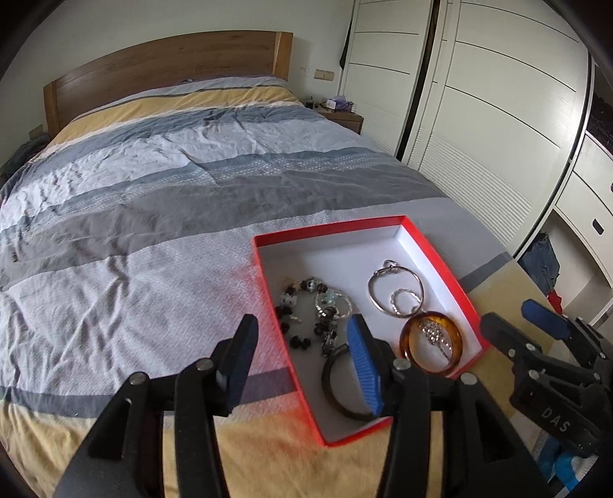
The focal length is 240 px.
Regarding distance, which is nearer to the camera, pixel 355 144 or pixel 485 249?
pixel 485 249

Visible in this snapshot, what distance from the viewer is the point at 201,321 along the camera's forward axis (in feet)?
0.66

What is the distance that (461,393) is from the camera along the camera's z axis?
5.7cm

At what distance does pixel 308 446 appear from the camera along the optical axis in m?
0.14

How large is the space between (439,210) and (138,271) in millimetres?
511

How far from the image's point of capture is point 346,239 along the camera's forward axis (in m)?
0.29

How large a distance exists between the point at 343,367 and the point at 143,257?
0.855 feet

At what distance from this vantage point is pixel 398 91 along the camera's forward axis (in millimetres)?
1104

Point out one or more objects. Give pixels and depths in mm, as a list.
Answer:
- shallow red cardboard box [440,260]: 249 mm
- striped-quilt bed [172,184]: 366 mm

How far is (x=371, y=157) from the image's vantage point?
1.815 ft

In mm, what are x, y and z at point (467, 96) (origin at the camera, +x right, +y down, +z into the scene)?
(800, -789, 730)

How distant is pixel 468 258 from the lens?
316mm

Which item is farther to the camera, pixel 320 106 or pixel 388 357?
pixel 320 106

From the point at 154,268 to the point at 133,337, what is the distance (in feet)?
0.29

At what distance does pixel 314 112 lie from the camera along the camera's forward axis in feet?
2.91

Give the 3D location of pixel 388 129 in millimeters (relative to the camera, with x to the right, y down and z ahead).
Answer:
(552, -838, 1294)

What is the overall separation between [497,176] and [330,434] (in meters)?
1.17

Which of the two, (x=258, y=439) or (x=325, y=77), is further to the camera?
(x=325, y=77)
